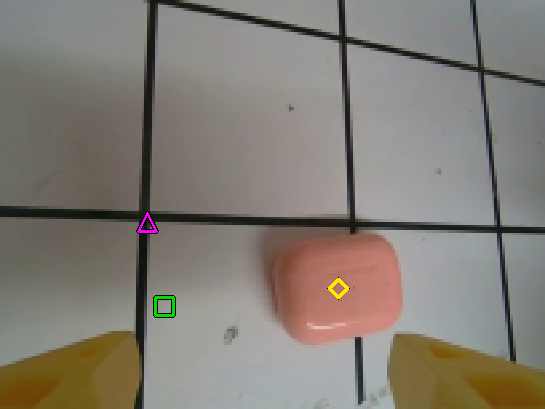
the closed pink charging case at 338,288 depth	6.5 inches
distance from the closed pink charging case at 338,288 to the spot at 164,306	2.8 inches
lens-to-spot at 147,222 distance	6.3 inches
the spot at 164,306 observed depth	6.2 inches
